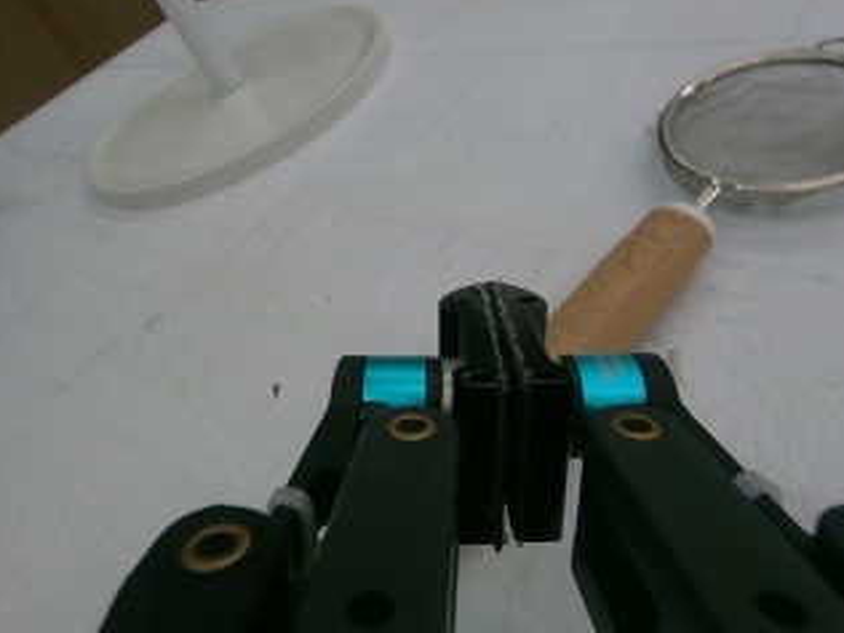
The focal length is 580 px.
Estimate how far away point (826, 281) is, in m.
0.15
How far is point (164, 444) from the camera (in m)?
0.19
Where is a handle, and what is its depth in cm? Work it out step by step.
Pixel: (637, 273)
Edge pixels: (603, 262), (659, 312)
Apparent size = √((659 − 603)² + (312 − 262)²) = 75 px
Real size ≈ 1.9 cm
Distance from the camera = focal length × real size ÷ apparent size = 580 × 1.9 ÷ 75 = 14.7 cm
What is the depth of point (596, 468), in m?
0.06
